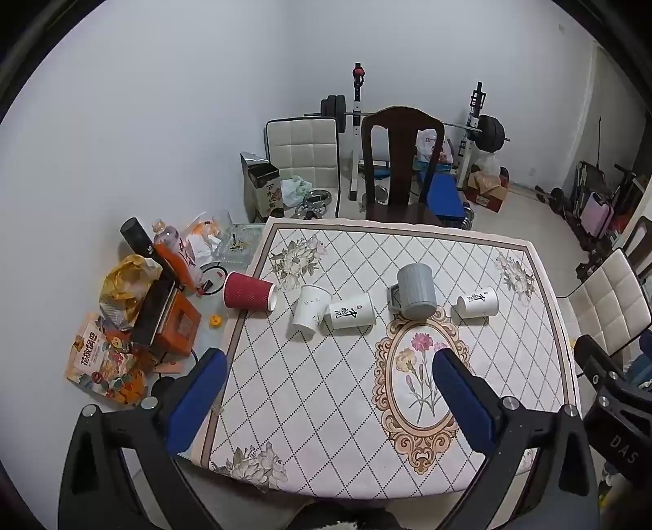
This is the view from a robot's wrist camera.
Q: If you slide a card upward over the picture from the bottom, which of the oval floral medallion or the white paper cup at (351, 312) disappears later?
A: The white paper cup
Q: If the image is read out row by row starting from the top, is the oval floral medallion reached before the white paper cup?
A: No
